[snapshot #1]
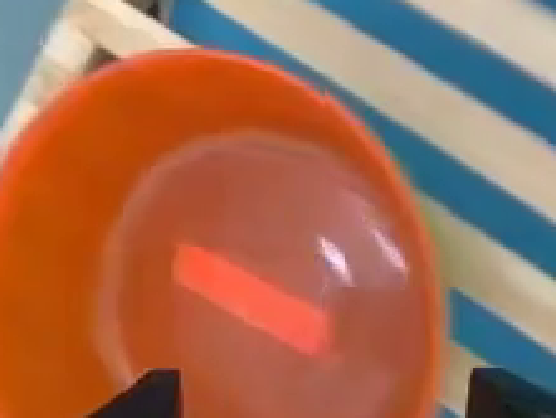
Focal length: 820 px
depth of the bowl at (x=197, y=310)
around 0.221 m

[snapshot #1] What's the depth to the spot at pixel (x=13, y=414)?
around 0.204 m

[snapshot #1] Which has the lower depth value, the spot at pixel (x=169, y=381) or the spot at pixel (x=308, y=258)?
the spot at pixel (x=169, y=381)

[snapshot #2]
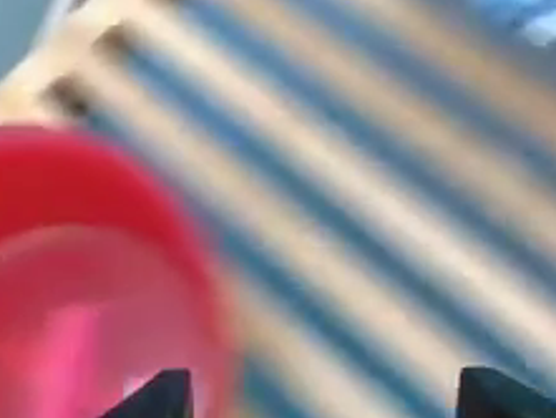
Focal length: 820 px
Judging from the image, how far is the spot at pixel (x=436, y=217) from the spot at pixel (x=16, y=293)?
around 0.132 m

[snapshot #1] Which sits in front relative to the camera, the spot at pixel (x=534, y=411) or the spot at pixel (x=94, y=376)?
the spot at pixel (x=534, y=411)

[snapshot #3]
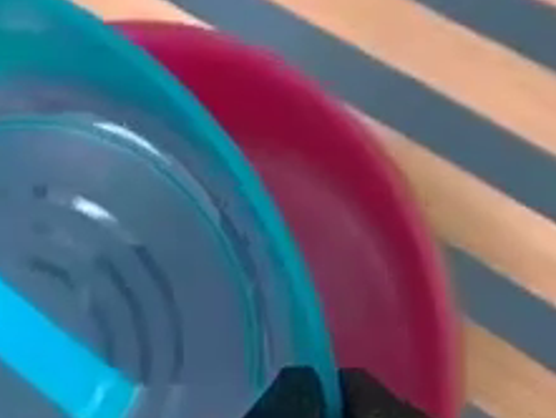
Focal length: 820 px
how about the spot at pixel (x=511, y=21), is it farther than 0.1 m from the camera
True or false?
true

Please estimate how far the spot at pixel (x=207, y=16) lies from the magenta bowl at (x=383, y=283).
around 0.107 m

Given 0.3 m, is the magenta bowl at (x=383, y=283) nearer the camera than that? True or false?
true

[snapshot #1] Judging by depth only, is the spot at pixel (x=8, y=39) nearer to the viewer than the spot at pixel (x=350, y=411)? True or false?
false

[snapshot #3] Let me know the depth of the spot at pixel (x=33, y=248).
around 0.143 m

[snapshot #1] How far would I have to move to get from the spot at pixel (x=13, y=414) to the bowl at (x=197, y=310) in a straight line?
around 0.055 m

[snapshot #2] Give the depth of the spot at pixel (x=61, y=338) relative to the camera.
around 0.243 m

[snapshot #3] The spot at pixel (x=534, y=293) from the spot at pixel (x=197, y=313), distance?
around 0.084 m

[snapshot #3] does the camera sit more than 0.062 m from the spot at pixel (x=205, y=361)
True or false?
true

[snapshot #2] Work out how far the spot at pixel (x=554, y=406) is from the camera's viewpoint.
around 0.093 m

